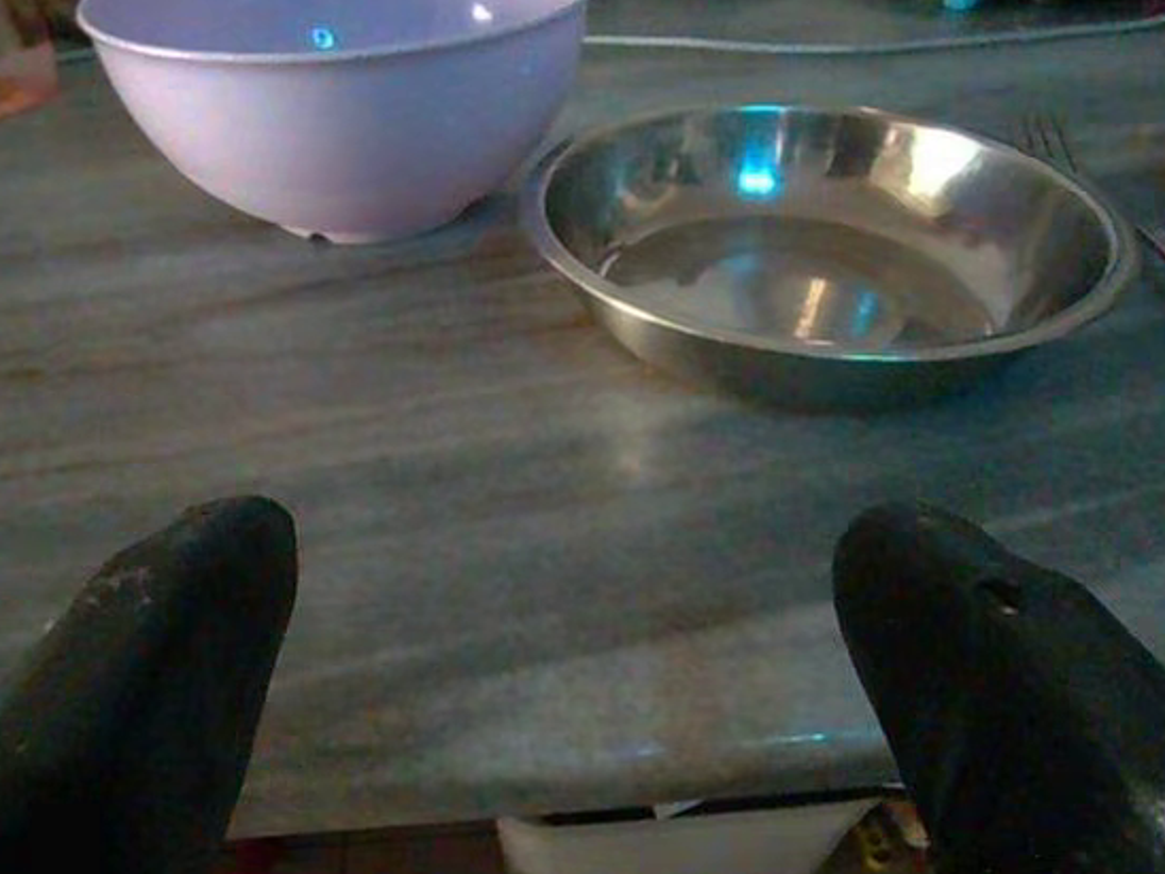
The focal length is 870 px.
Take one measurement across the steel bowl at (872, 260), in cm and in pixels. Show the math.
Actual size: about 12.8 cm
Edge pixels: (534, 244), (1137, 273)
Size in the image = sqrt((1137 - 534)^2 + (273 - 244)^2) = 604 px
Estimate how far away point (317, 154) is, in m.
0.218
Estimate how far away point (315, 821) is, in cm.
13.4
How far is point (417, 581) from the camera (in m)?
0.160
